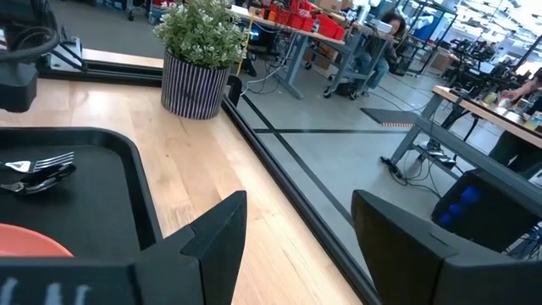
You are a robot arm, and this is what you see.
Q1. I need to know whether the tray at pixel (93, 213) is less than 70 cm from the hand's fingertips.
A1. yes

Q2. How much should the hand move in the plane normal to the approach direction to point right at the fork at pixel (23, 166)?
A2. left by 32.8 cm, down by 7.8 cm

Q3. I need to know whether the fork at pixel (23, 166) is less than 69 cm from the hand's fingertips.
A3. yes

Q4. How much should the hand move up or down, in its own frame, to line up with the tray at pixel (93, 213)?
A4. down by 12.5 cm

